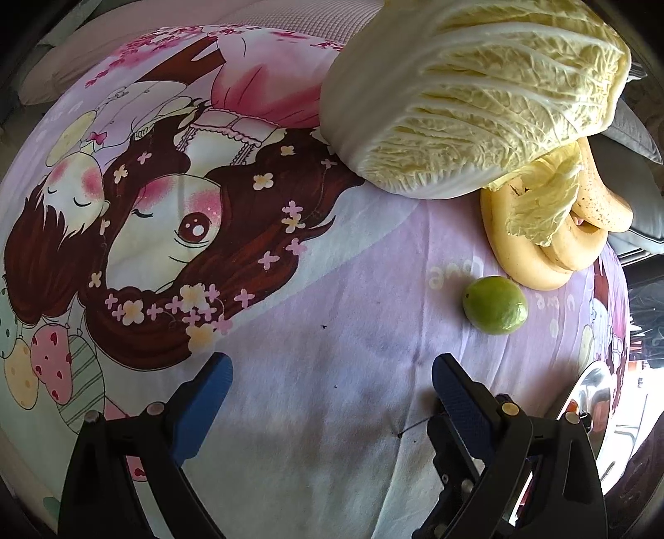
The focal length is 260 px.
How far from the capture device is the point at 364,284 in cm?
14.1

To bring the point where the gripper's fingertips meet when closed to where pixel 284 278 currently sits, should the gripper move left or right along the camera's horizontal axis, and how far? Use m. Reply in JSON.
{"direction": "left", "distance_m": 0.025}

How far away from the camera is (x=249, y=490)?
10.6cm

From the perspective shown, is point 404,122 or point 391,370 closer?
point 404,122

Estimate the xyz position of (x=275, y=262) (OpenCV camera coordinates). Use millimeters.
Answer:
(-30, -12, 136)

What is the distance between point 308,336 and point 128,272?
0.118 metres

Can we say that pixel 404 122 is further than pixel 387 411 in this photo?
No

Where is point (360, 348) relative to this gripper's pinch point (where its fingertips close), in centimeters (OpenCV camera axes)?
(1.7, 0.0, 0.4)

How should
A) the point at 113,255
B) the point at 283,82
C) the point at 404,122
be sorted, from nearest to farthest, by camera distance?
the point at 404,122, the point at 113,255, the point at 283,82

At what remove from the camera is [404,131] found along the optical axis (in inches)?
3.51

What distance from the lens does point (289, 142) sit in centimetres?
15.1

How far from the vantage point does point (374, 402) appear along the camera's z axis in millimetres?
131

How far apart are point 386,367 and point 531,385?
145 mm

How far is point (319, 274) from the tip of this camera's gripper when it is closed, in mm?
42

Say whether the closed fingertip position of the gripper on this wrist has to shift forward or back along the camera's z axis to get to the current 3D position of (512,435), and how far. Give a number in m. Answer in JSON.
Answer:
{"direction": "back", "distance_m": 0.079}

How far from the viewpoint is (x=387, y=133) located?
0.095 m

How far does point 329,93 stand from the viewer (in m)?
0.100

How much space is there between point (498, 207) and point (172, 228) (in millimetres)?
202

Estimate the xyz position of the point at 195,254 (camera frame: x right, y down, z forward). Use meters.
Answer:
(-0.076, -0.017, 0.128)

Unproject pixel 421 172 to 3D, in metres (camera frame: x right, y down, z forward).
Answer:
(0.044, -0.054, 0.109)

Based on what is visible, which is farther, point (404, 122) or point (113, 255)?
point (113, 255)

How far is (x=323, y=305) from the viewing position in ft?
0.444

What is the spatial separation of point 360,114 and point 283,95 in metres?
0.114

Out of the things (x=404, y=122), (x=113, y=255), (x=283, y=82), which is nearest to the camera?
(x=404, y=122)

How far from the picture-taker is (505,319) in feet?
0.425

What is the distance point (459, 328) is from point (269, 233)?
13.1 centimetres

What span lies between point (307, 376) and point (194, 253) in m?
0.092
